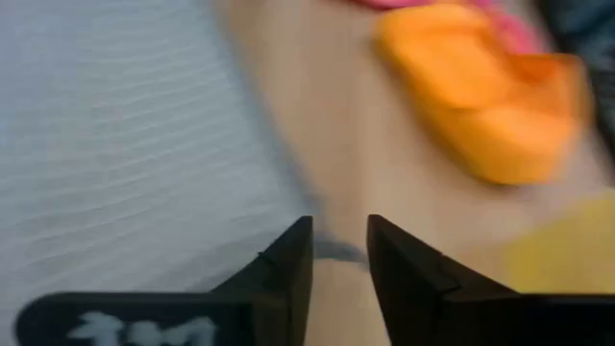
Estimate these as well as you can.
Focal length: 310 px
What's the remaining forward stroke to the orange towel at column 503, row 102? About 0.128 m
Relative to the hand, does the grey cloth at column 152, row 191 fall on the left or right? Left
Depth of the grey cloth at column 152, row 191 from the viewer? About 0.137 m
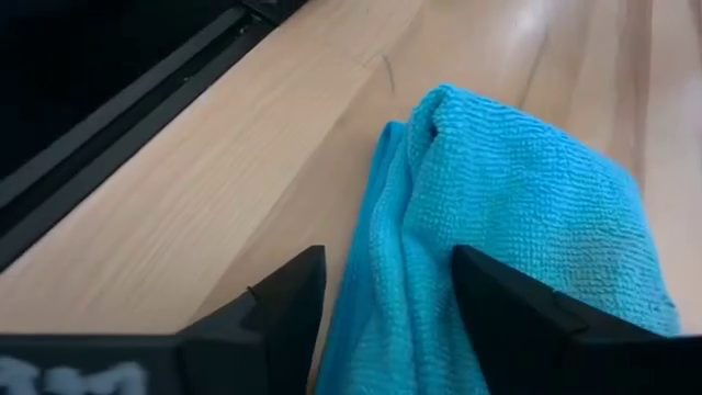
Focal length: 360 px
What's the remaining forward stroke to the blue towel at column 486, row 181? About 0.013 m
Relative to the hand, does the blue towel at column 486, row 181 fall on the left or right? Right
